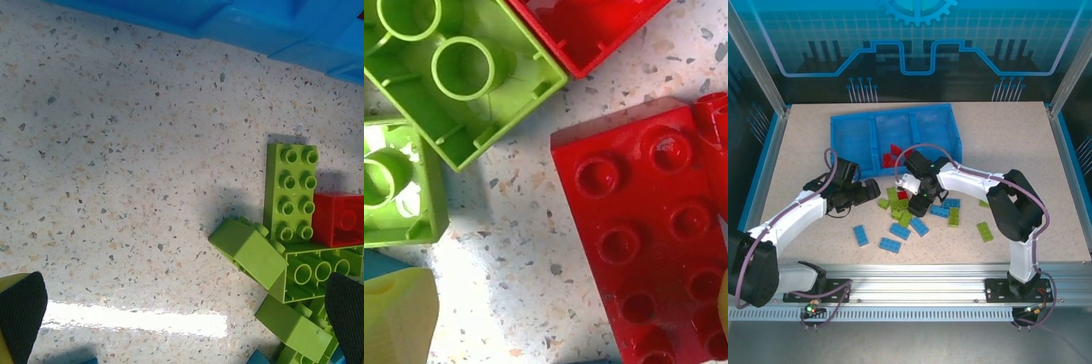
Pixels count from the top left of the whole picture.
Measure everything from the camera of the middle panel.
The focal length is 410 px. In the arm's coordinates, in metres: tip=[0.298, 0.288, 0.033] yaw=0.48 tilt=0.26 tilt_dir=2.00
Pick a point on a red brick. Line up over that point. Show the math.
Red brick: at (639, 246)
Going straight down, the gripper lands at: (577, 242)
Error right in the picture ≈ 0.014 m
Error up in the picture ≈ 0.008 m
Picture right, in the arm's axes = (cos(yaw), sin(yaw)) = (cos(0.48), sin(0.48)) = (0.887, 0.462)
Picture up, in the arm's axes = (-sin(yaw), cos(yaw)) = (-0.462, 0.887)
Move = error right · picture right + error up · picture up = 0.014 · (0.887, 0.462) + 0.008 · (-0.462, 0.887) = (0.009, 0.014) m
Goal = tip + move = (0.298, 0.288) + (0.009, 0.014) = (0.307, 0.302) m
Distance to move = √(0.009² + 0.014²) = 0.017 m
Lined up before moving (within 0.02 m)? 0.017 < 0.02, so yes
